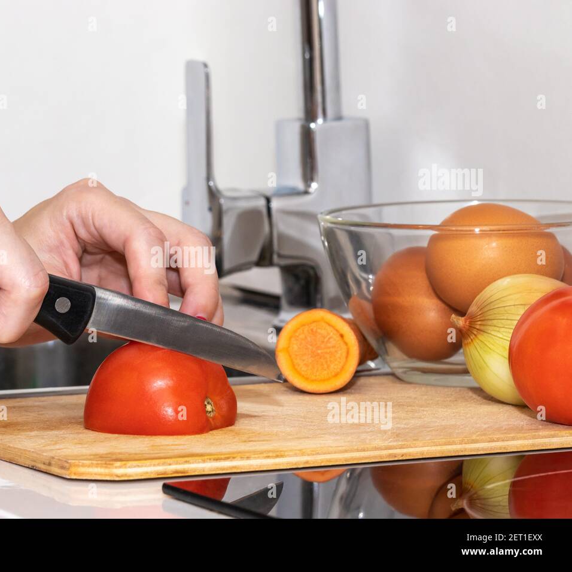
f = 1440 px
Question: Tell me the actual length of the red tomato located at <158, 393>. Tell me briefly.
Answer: About 6.1 cm, I think.

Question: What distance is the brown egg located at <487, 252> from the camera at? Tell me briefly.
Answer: It's roughly 64.8 cm from the lens.

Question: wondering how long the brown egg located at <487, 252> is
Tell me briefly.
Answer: It measures roughly 6.0 cm.

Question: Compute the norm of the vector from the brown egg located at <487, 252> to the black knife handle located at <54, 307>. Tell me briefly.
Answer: Around 19.8 cm, point to point.

